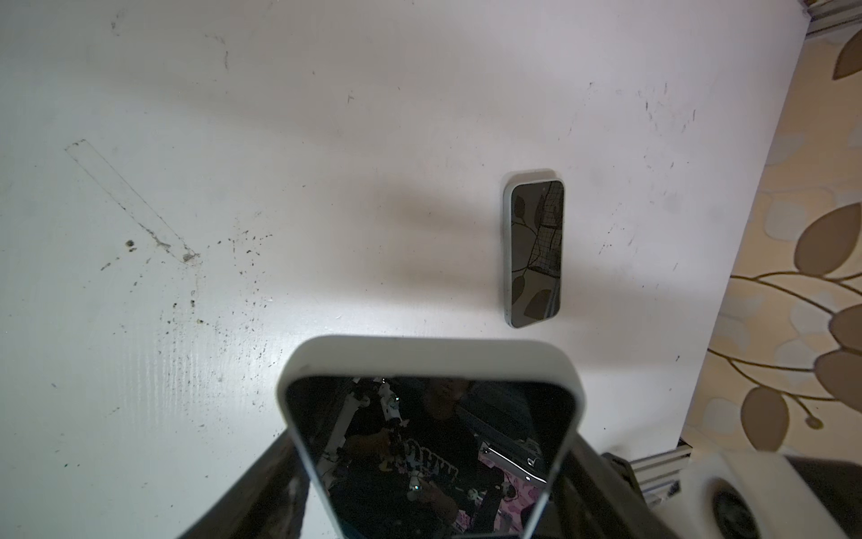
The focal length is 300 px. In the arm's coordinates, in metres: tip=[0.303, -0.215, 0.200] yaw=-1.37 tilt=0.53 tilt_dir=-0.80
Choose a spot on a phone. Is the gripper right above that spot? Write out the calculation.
Phone: at (534, 205)
Where the gripper would land: (334, 293)
Gap right in the image: about 0.201 m
Gap up in the image: about 0.068 m
Image right, in the arm's axes = (cos(yaw), sin(yaw)) = (cos(-1.37), sin(-1.37)) = (0.199, -0.980)
Image up, in the arm's axes = (-sin(yaw), cos(yaw)) = (0.980, 0.199)
Move = gap right * image right + gap up * image up = 0.201 * (0.199, -0.980) + 0.068 * (0.980, 0.199) = (0.107, -0.183) m
Target = tip + move = (0.303, -0.215) + (0.107, -0.183) = (0.410, -0.398) m
Distance to move = sqrt(0.107^2 + (-0.183)^2) = 0.212 m
Lined up (within 0.02 m)? 0.212 >= 0.02, so no
